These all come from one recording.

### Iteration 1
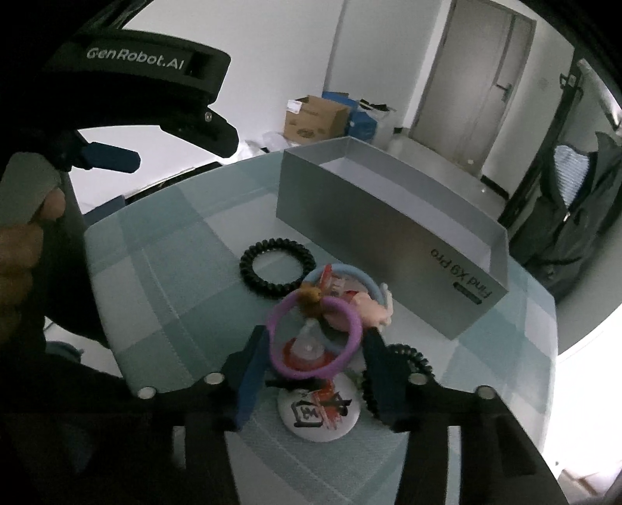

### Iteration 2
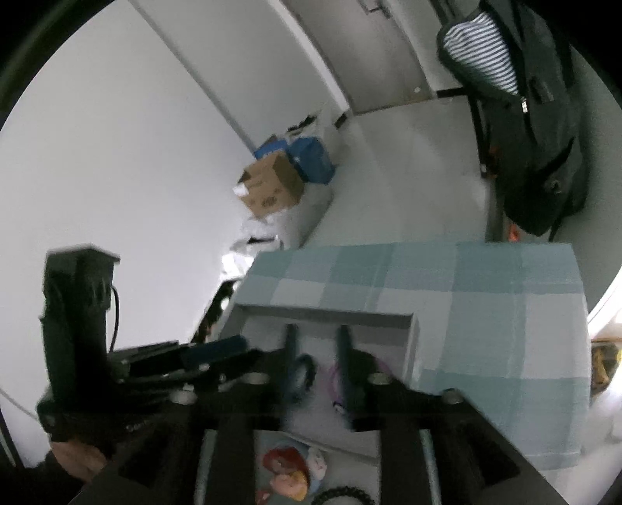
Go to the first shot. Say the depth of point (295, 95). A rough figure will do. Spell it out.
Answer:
nine hundred eighty-four millimetres
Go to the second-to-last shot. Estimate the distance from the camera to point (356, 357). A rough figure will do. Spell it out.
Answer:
one hundred thirty-two millimetres
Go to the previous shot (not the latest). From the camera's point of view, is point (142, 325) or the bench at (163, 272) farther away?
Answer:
the bench at (163, 272)
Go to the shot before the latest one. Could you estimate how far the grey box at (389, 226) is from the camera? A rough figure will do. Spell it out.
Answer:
one hundred forty-two millimetres
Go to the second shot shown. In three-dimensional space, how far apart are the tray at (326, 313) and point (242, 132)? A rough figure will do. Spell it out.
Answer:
one thousand three hundred fifty-six millimetres
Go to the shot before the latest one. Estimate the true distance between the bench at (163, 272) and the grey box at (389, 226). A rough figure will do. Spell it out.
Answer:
one hundred fifty-five millimetres
